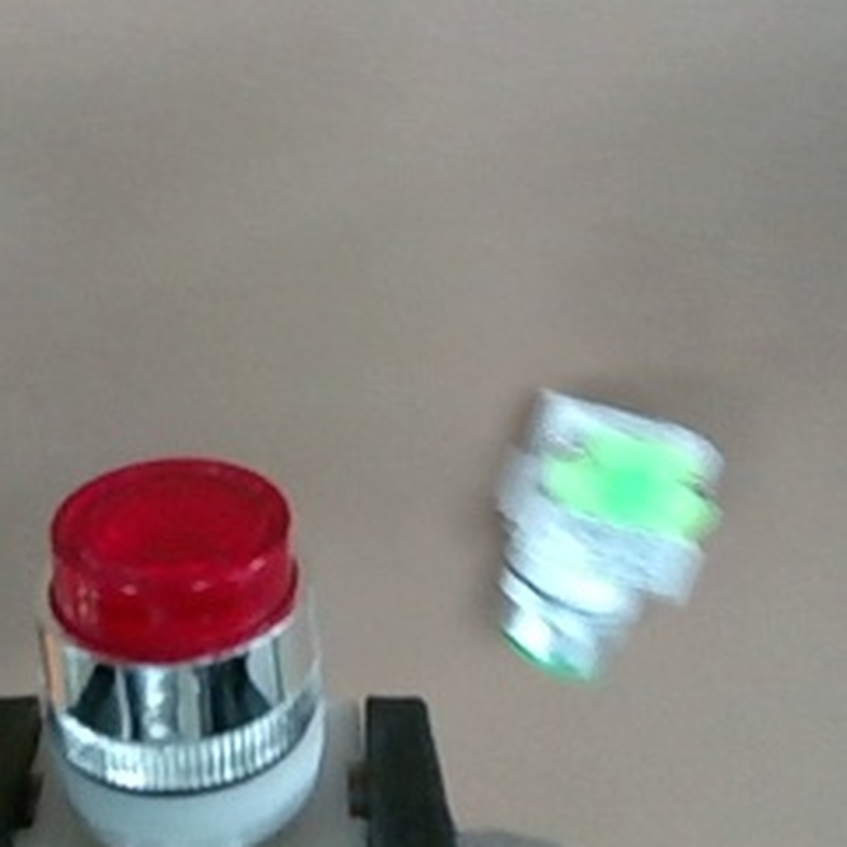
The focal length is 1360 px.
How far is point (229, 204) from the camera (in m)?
0.320
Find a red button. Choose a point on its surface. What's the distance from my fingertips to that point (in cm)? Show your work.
Where the fingertips would meet: at (202, 773), depth ≈ 16.4 cm
Red button: at (173, 551), depth ≈ 13.4 cm
Forward = object depth − fingertip depth = 13.4 − 16.4 = -3.0 cm
Right of the fingertips ≈ -0.1 cm
Down from the fingertips ≈ -3.4 cm
Straight-line distance = √(forward² + right² + down²) = √((-3.0)² + (-0.1)² + (-3.4)²) = 4.5 cm
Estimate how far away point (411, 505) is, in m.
0.342
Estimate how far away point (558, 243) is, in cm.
32.3
